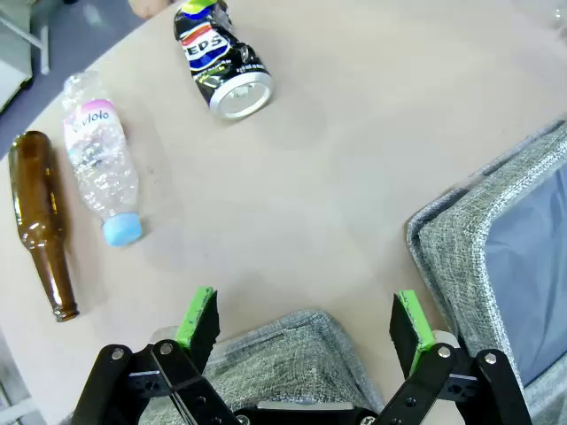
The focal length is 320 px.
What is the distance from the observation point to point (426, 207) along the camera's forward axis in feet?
0.753

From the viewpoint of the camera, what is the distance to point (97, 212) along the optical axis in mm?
238

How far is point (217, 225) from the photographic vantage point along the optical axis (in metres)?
0.254

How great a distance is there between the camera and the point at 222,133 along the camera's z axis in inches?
10.26

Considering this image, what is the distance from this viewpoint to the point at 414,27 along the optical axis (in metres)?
0.245

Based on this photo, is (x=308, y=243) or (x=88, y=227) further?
(x=88, y=227)

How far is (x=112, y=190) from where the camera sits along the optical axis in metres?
0.246

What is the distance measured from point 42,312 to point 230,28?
35.2cm

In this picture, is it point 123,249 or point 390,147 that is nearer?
point 390,147

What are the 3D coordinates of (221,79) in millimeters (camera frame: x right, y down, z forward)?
(-45, -101, 218)

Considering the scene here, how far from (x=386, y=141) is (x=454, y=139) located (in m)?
0.059

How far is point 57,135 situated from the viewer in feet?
0.952

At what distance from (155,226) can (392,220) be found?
0.641ft

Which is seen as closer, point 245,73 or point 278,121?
point 245,73

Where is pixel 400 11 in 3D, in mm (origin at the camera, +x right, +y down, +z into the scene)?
(112, -195, 248)

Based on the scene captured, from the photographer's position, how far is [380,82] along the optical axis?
0.806ft

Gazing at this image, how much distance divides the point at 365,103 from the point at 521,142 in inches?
5.76

